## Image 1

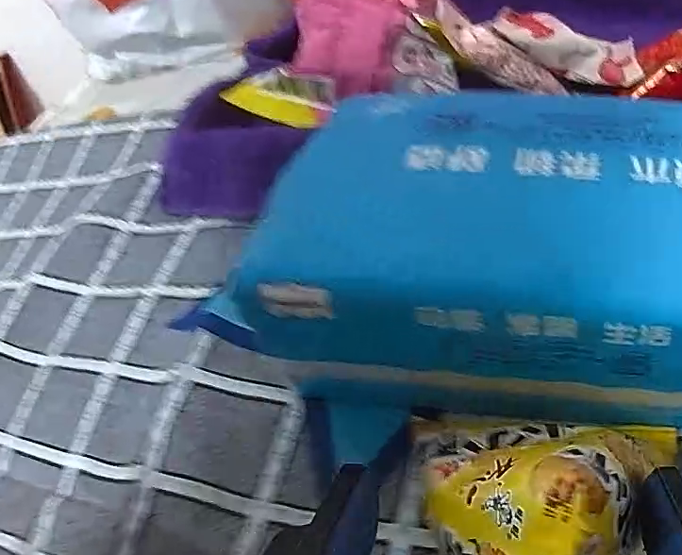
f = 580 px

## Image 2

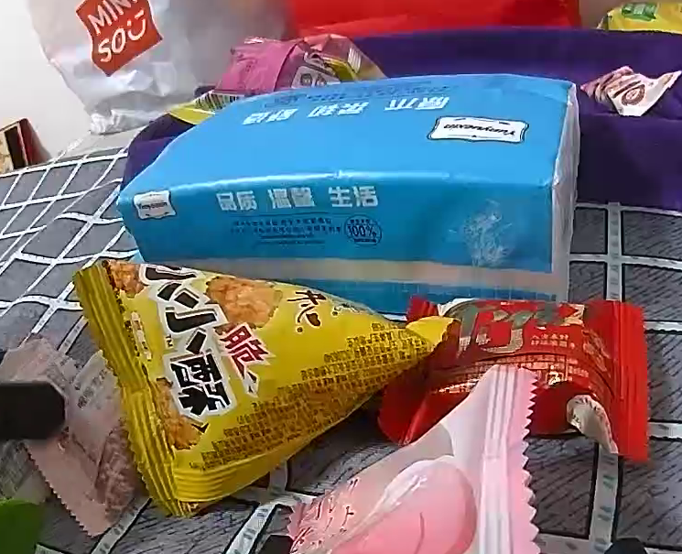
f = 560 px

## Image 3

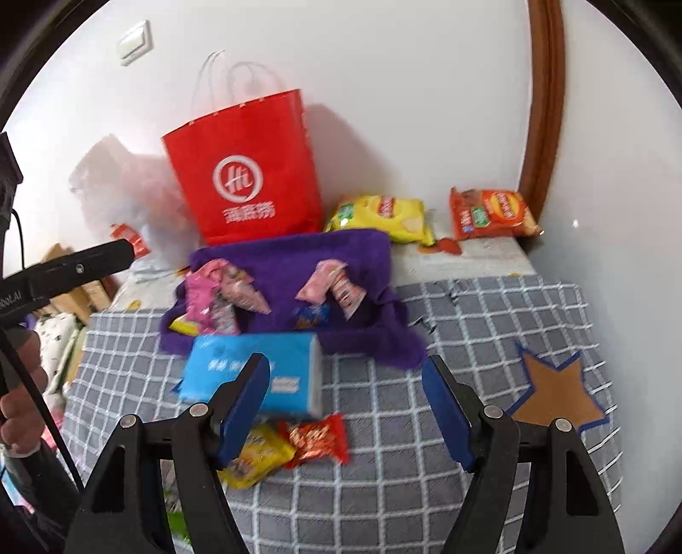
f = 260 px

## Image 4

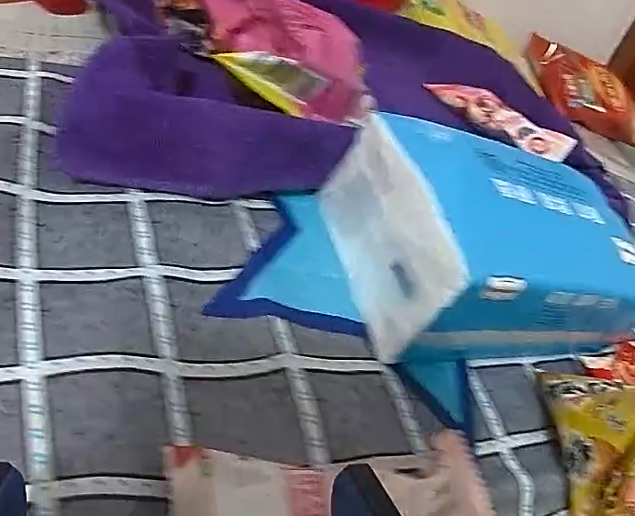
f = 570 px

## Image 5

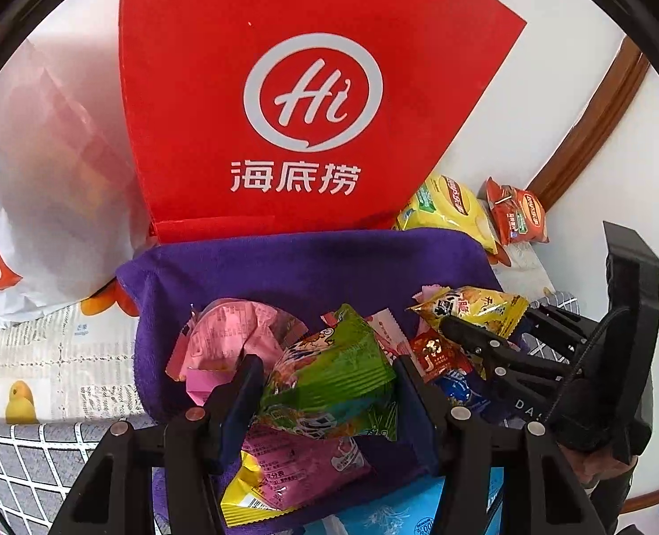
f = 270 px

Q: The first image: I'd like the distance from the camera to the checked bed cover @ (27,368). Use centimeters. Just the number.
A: 22.8
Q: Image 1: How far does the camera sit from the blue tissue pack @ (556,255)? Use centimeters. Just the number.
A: 11.9
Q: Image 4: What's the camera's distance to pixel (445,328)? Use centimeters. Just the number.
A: 19.5
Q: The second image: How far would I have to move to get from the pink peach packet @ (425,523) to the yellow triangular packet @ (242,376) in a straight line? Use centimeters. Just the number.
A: 5.4
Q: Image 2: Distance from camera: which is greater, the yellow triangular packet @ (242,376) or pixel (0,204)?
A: pixel (0,204)
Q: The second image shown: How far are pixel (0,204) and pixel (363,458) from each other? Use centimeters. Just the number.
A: 44.7
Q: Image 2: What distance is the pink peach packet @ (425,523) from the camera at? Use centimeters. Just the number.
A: 8.7
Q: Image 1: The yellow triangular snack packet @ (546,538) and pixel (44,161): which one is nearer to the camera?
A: yellow triangular snack packet @ (546,538)
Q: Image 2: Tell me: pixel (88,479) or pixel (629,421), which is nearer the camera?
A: pixel (629,421)
